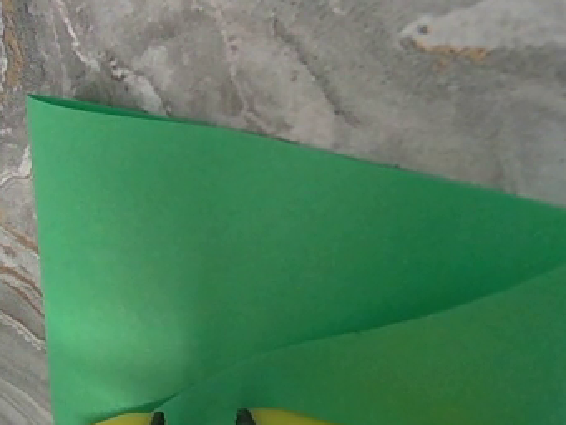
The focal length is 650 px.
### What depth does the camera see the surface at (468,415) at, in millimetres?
Approximately 75 millimeters

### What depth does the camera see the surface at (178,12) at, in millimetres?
Approximately 76 millimeters

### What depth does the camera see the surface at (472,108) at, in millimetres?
Approximately 65 millimeters

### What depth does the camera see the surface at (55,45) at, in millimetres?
Approximately 86 millimeters

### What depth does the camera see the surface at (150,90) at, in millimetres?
Approximately 82 millimeters

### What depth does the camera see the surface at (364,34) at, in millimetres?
Approximately 67 millimeters

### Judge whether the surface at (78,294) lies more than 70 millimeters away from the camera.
Yes

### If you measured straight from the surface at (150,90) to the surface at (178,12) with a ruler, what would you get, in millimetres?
Approximately 11 millimeters

